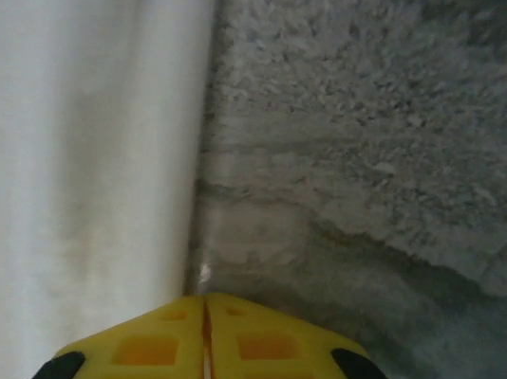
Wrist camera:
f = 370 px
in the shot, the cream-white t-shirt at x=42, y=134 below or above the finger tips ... above
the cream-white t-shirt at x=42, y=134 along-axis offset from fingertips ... 1.1 inches
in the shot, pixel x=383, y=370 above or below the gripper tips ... below
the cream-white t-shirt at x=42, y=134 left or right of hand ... left
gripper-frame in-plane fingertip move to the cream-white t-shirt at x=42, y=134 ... 1.8 inches to the left, 1.5 inches up
